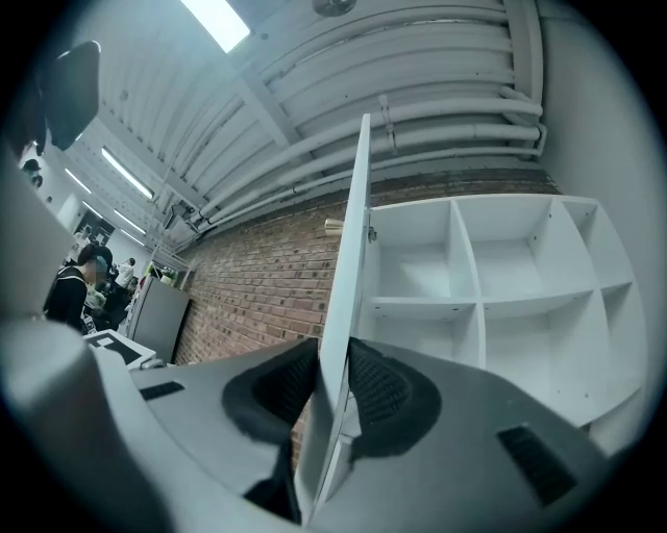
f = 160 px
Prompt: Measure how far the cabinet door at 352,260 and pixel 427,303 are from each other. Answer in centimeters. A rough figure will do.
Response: Approx. 28 centimeters

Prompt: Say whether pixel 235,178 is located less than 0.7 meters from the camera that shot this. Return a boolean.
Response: False

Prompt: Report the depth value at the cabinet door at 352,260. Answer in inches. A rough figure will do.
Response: Approx. 5 inches

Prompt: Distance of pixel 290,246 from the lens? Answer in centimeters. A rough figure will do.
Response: Approx. 109 centimeters

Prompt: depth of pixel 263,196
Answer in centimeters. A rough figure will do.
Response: Approx. 131 centimeters

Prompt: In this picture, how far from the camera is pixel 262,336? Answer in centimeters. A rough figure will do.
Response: Approx. 83 centimeters

